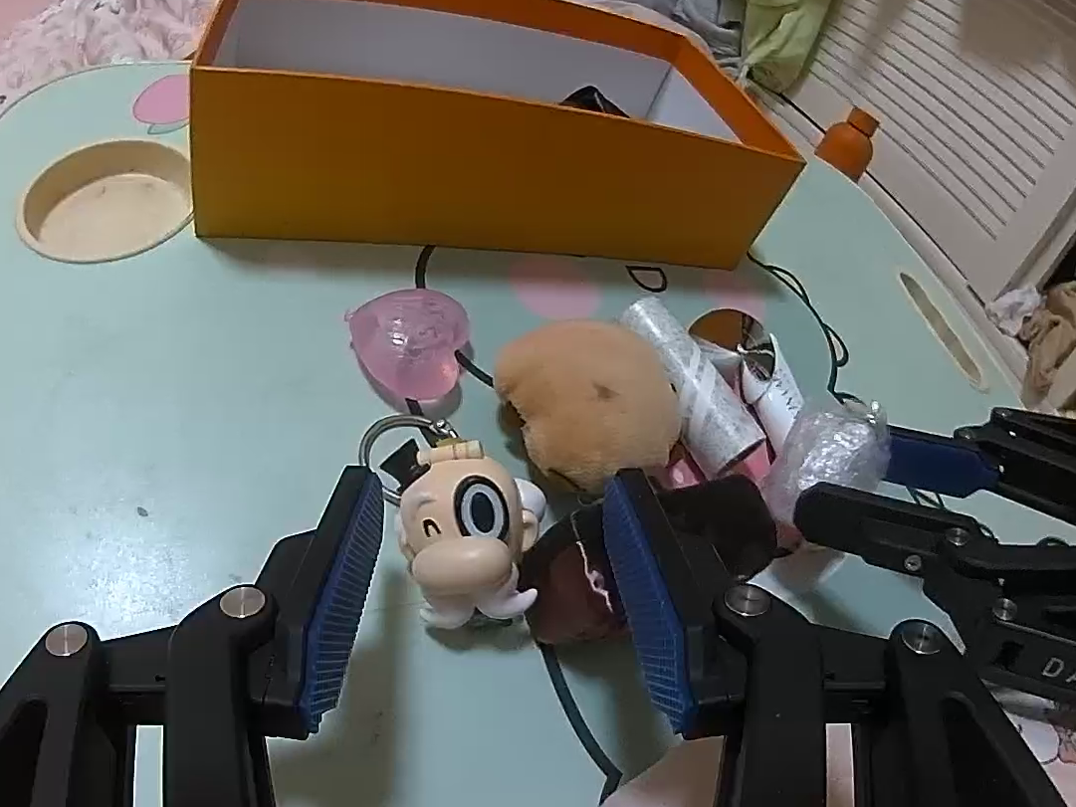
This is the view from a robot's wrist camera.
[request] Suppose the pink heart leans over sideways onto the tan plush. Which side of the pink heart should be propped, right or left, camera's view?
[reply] Right
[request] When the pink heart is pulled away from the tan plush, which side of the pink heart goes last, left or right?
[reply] Right
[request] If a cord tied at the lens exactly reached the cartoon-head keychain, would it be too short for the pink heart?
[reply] Yes
